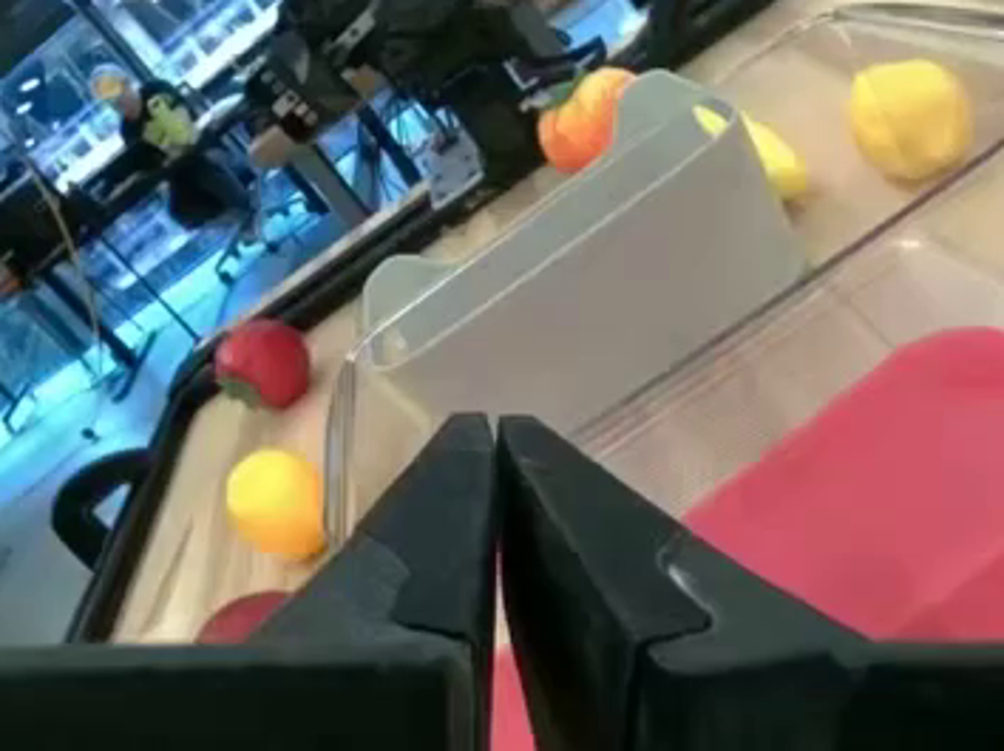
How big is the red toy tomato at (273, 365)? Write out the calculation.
Physical size ≈ 6.5 cm
Endpoints: (216, 365), (307, 365)
Size in the image = 307 - 216 = 91 px
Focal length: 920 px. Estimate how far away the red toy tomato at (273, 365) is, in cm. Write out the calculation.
Depth = focal length × physical size / size in the image = 920 × 6.5 / 91 = 65.7 cm
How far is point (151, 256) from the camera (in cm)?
416.1
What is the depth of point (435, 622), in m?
0.061
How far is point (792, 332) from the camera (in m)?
0.337
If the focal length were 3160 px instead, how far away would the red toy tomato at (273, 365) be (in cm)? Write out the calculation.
Depth = focal length × physical size / size in the image = 3160 × 6.5 / 91 = 225.7 cm
